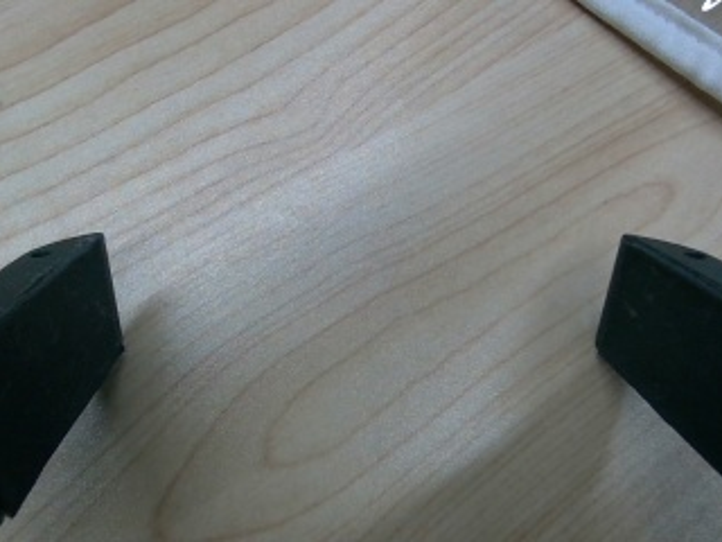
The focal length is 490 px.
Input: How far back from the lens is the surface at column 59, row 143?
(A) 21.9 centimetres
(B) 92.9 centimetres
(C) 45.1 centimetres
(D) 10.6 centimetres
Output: D
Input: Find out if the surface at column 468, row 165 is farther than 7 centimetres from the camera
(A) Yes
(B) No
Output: A
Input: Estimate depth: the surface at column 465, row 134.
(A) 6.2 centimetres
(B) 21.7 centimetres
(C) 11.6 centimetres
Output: C
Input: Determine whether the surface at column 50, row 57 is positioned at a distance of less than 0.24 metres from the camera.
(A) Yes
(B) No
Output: A
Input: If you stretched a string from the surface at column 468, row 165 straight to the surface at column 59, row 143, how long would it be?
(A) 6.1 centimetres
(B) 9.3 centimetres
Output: B
